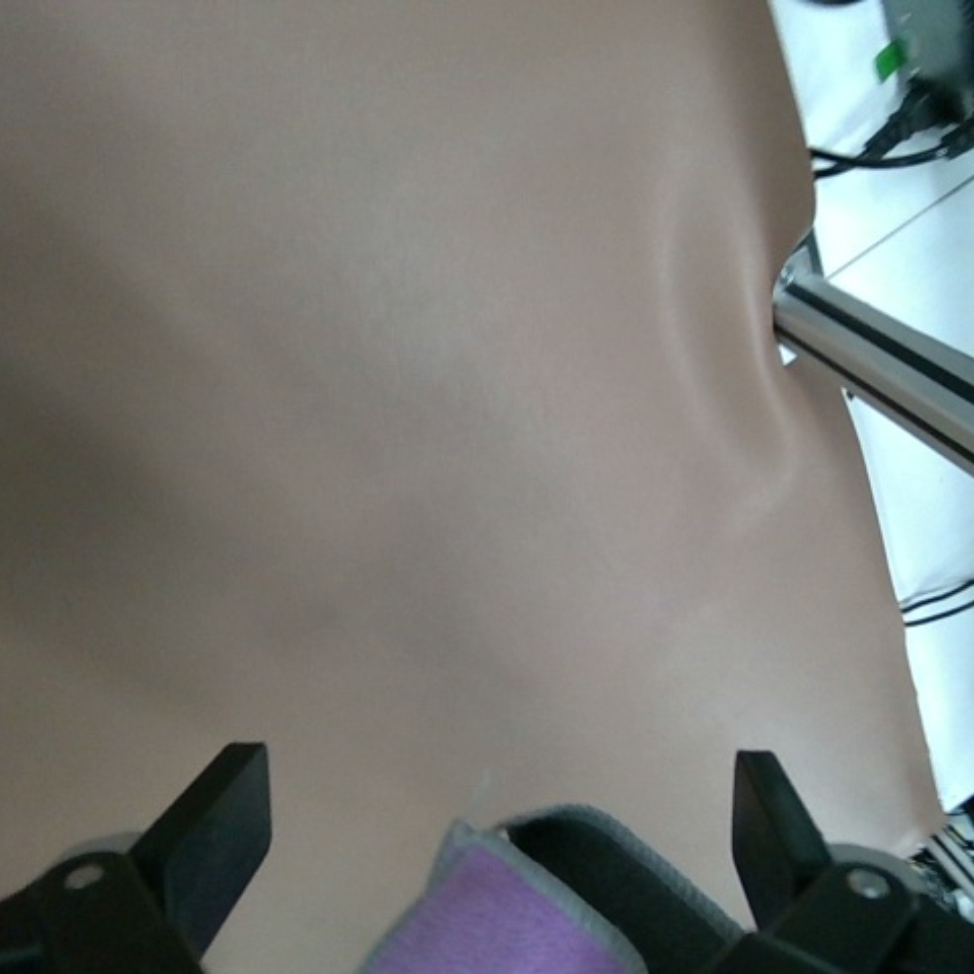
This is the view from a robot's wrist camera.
- Need the left-right offset of the purple towel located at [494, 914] wrt the fingertips.
- Left by 0.3 centimetres
- camera image wise should i go up or down to be aiming at the purple towel
- Down
- Determine the axial distance between the fingertips and the purple towel.
- Approximately 1.6 centimetres
